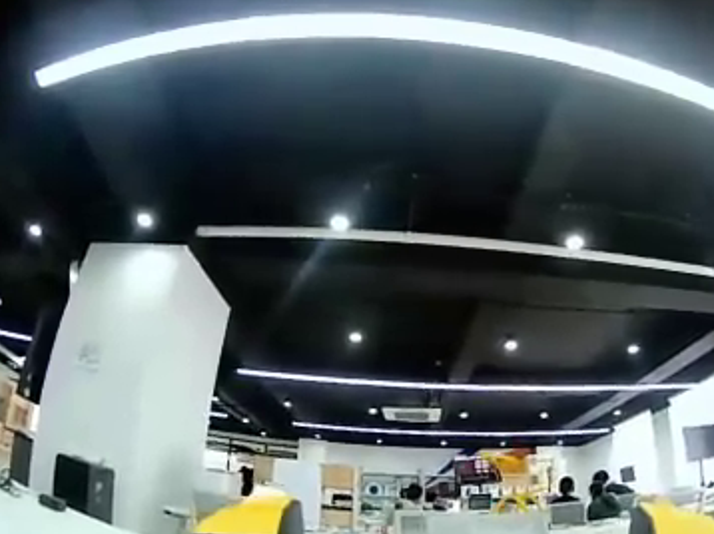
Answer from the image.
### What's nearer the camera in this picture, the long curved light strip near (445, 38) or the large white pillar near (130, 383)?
the long curved light strip

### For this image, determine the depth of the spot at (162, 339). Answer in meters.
2.726 meters

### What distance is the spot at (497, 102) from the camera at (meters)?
2.334 meters

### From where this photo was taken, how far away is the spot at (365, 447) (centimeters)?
557.4 centimeters

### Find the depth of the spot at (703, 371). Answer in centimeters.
459.8 centimeters

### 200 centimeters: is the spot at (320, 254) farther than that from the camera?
yes

